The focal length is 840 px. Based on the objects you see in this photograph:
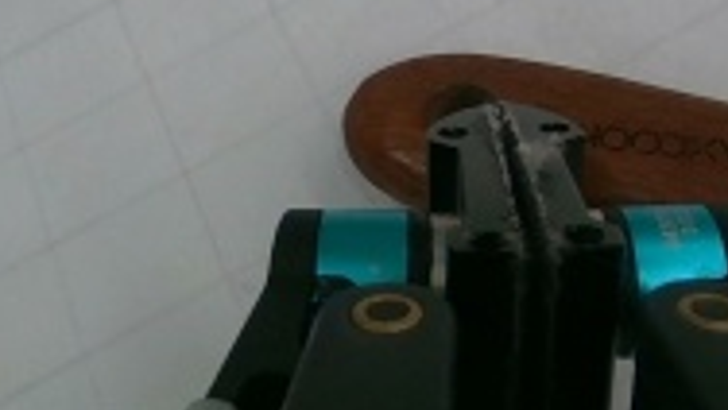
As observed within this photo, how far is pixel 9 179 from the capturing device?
142 mm

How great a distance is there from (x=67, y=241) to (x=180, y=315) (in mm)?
24

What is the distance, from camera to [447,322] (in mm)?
66

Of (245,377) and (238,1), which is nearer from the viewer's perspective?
(245,377)

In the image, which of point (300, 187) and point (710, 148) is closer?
point (710, 148)

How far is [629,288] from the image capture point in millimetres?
74

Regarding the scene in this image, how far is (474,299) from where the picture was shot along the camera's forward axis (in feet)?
0.244

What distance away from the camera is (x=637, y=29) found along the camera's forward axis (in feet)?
0.410

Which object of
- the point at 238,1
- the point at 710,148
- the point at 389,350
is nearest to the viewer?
the point at 389,350

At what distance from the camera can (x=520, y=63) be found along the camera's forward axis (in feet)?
0.337

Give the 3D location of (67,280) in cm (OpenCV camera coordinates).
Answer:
(-4.5, 1.1, 13.2)

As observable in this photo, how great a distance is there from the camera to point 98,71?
14.5 centimetres

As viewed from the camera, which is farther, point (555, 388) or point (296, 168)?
point (296, 168)

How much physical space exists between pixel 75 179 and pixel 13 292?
2.0 cm

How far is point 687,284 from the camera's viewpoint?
0.069 m

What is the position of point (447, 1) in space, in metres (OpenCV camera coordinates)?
(0.014, -0.033, 0.134)

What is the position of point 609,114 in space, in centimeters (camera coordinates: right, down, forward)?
(2.9, -1.1, 9.6)

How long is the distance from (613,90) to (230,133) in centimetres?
6.3

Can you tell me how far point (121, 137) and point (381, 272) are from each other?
2.96 inches

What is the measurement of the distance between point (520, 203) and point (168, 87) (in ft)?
0.259

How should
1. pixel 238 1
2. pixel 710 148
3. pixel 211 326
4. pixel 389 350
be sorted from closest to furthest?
pixel 389 350 < pixel 710 148 < pixel 211 326 < pixel 238 1

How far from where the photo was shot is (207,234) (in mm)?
129

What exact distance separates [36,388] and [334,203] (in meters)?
0.051
